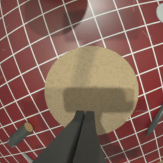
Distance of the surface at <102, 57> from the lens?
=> 13.0 cm
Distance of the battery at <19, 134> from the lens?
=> 15.0 cm
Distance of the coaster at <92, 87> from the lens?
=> 13.8 cm
